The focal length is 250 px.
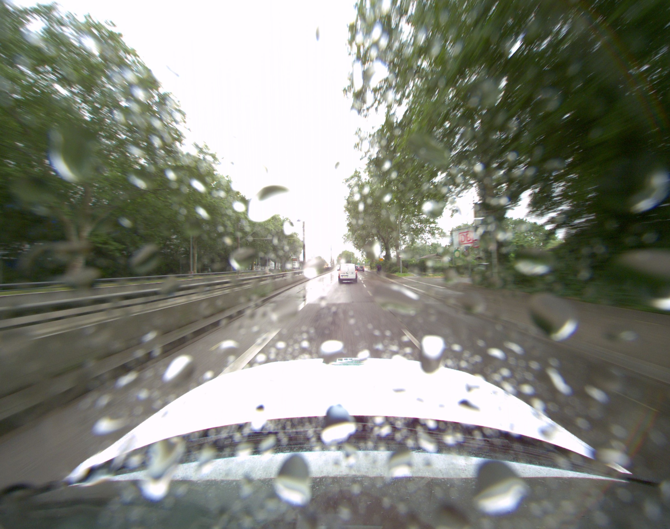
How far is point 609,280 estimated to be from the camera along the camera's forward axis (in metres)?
8.57

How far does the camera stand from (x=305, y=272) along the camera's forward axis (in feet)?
97.8

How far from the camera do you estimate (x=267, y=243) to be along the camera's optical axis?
69.1m

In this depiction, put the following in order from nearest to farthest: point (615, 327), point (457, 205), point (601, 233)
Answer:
point (615, 327), point (601, 233), point (457, 205)

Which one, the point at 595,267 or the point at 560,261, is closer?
the point at 595,267

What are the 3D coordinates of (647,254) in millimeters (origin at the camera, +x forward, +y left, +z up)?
(7311, -8986, 262)

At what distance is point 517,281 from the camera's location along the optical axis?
41.9ft

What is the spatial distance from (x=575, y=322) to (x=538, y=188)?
418cm

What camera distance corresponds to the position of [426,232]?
4273cm

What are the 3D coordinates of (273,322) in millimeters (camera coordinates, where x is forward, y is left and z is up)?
(6824, 1814, -1596)

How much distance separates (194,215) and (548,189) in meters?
32.7

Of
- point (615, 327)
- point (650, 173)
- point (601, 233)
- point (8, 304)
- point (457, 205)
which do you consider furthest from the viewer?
point (457, 205)

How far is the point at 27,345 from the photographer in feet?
30.5

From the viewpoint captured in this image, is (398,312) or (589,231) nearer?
(398,312)

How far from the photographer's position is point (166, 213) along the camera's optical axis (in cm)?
3876

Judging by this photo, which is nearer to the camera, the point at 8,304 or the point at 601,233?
the point at 601,233

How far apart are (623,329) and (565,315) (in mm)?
1484

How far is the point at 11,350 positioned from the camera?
28.7 feet

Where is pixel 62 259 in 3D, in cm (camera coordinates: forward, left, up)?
(3128, 3464, 42)

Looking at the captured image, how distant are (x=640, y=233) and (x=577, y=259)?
80.4 inches

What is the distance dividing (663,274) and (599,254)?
182 centimetres

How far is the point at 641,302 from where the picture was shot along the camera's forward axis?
7.41 meters

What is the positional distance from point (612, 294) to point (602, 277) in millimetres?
925
